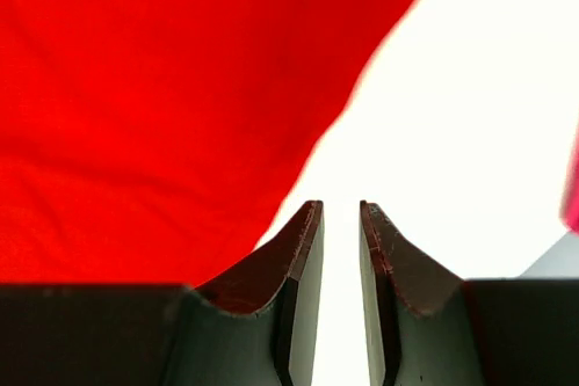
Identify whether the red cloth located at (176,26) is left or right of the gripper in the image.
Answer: left
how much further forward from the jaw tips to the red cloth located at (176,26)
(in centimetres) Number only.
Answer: 7.6
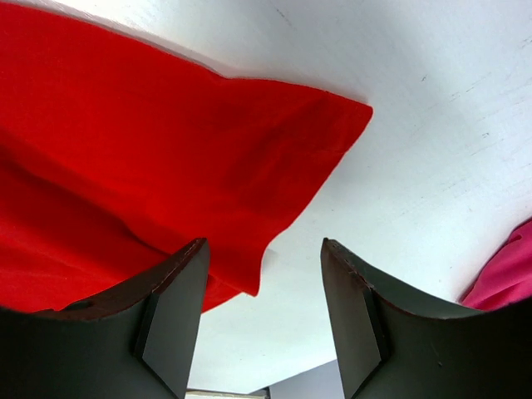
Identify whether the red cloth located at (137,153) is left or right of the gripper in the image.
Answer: left
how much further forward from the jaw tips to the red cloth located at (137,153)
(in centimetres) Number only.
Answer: 2.9
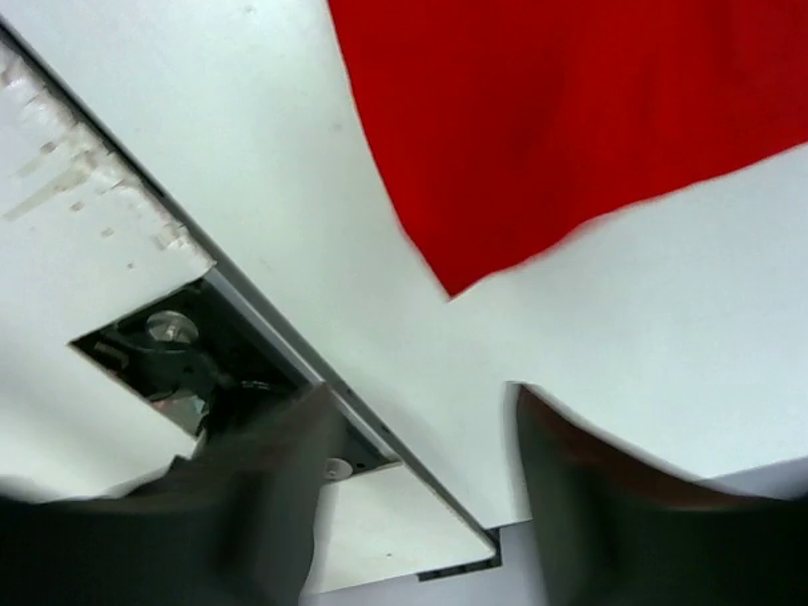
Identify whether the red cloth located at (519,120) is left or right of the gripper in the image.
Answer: right
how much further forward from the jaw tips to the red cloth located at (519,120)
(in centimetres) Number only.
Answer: 12.8
